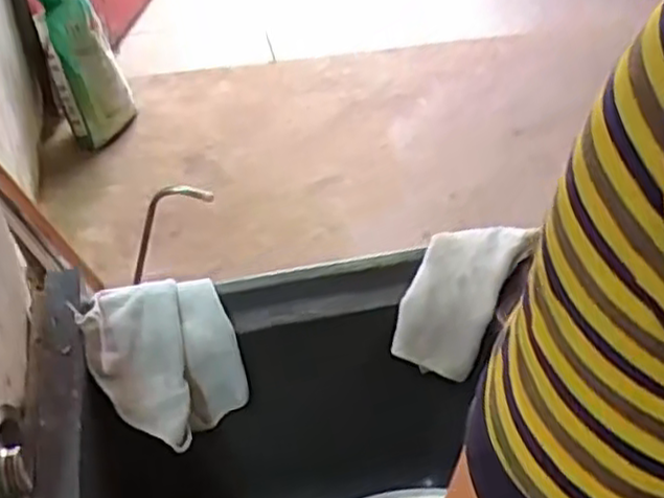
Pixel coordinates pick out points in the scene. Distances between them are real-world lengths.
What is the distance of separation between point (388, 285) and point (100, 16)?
125.9 cm

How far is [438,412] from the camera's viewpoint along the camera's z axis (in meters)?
0.784

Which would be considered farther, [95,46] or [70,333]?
[95,46]

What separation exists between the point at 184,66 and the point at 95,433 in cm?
135.0

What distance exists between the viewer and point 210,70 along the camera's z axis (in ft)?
6.173

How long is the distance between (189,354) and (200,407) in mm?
54

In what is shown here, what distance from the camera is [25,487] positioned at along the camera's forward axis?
452mm

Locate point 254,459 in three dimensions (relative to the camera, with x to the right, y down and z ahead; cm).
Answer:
(-7.6, 20.7, 74.1)

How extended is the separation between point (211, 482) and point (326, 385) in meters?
0.147

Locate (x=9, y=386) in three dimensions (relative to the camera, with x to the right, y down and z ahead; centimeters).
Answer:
(-22.2, 9.5, 51.7)

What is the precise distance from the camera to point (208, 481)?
2.397 ft

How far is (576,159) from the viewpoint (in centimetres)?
25.2

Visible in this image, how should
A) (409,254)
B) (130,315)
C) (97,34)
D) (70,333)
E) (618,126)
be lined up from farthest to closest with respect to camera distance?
1. (97,34)
2. (409,254)
3. (130,315)
4. (70,333)
5. (618,126)

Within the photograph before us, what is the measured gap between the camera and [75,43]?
1.660 m

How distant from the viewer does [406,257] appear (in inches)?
27.94

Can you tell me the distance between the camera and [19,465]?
45.7cm

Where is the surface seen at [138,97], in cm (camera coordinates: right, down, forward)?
(-50.3, -39.2, 195.3)

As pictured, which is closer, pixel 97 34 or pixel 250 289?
pixel 250 289

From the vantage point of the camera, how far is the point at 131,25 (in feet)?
6.107

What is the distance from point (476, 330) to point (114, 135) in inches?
58.14

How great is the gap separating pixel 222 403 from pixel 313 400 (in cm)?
10.0

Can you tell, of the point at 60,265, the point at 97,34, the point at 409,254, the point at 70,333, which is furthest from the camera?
the point at 97,34

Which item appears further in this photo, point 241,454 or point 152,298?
point 241,454
